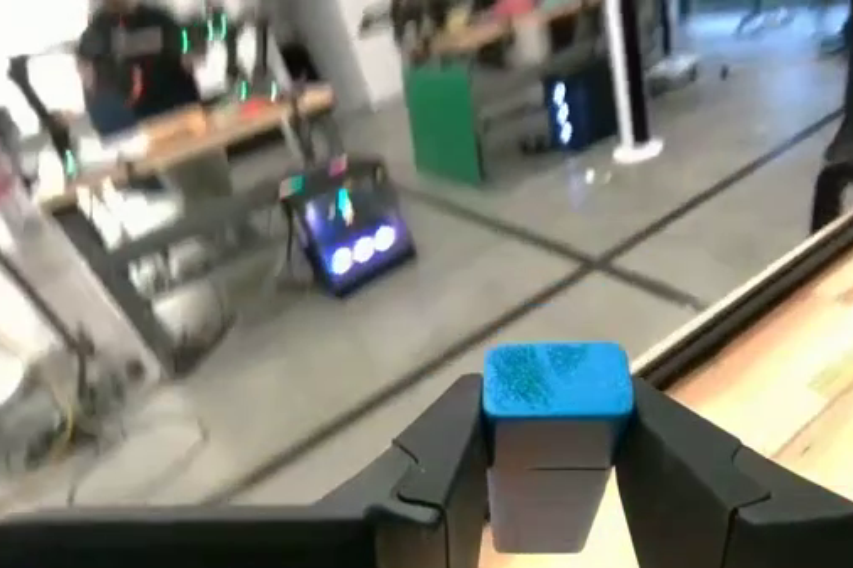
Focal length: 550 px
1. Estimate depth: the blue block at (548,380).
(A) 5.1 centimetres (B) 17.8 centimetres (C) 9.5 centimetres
C
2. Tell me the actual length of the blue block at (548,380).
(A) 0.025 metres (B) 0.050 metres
A
